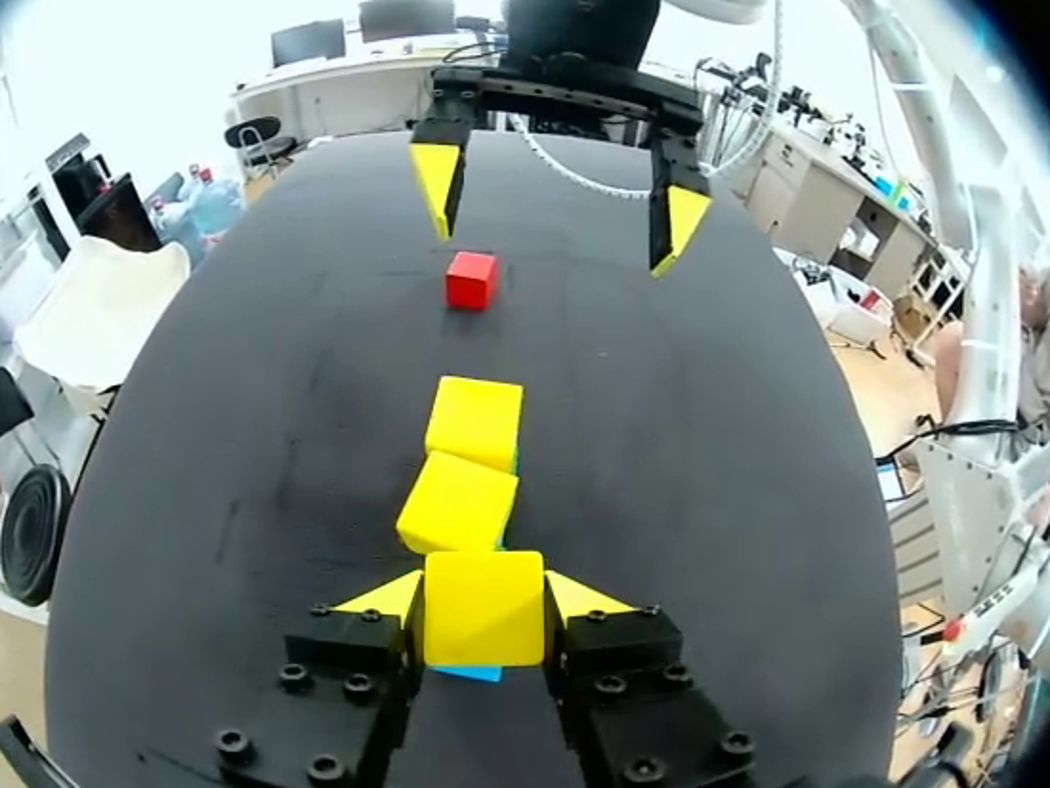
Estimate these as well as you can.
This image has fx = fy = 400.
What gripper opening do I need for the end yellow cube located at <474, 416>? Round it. 0.03 m
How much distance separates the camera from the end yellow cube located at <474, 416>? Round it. 0.14 m
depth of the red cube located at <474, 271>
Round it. 0.27 m
